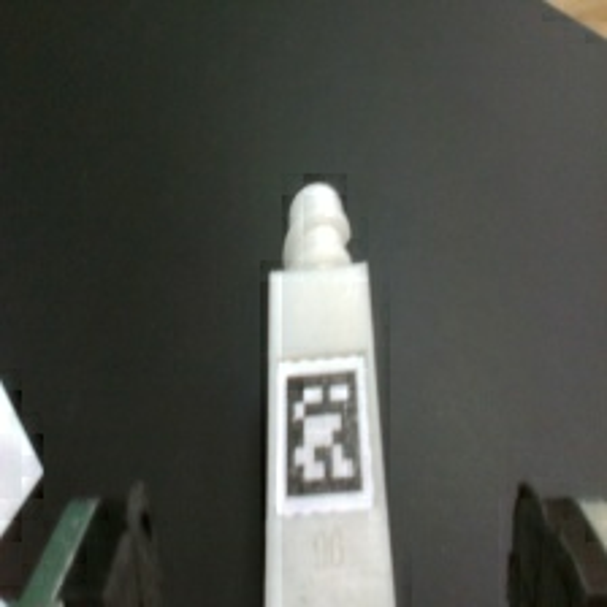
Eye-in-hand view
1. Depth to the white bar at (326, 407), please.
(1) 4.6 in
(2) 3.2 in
1
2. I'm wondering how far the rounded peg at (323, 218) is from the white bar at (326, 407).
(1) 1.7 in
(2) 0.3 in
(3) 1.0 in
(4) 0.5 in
1
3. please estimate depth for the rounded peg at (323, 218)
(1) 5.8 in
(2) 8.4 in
1
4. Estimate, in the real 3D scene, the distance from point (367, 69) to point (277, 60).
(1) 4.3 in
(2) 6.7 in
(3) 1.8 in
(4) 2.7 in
3
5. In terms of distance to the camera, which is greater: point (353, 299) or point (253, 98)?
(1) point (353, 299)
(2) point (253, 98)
2
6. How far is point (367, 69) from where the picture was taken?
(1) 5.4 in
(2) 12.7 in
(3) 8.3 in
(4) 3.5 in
3
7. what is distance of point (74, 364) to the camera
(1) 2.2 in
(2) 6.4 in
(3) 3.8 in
2
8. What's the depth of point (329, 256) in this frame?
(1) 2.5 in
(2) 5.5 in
2
